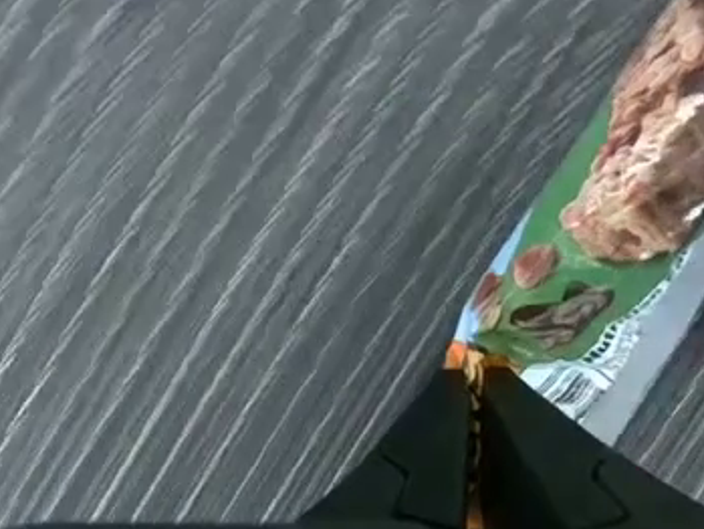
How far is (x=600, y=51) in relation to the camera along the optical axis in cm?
12.1

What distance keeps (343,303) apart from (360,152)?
0.095 ft

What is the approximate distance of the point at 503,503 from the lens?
0.266 ft

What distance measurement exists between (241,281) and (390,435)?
2.28 inches

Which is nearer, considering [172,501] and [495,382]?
[495,382]

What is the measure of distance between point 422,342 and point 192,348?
0.045m

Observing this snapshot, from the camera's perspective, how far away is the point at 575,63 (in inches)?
4.77

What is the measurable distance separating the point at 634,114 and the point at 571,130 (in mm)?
21

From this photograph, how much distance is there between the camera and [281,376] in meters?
0.129

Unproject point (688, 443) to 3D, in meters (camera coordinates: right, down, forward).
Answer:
(0.069, 0.037, 0.126)

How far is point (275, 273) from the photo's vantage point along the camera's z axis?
12.7cm

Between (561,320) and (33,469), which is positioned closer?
(561,320)

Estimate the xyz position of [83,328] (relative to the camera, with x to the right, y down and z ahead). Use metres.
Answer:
(-0.051, 0.012, 0.130)

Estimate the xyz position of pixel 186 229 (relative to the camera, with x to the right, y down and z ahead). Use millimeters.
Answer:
(-31, -7, 127)

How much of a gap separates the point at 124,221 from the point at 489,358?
0.238 ft

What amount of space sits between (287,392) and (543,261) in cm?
5.6

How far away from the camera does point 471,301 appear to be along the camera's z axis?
0.116 metres

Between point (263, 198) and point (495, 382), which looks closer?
point (495, 382)

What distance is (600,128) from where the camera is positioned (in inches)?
4.16

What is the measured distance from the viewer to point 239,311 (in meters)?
0.128

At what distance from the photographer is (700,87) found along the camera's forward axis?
96mm
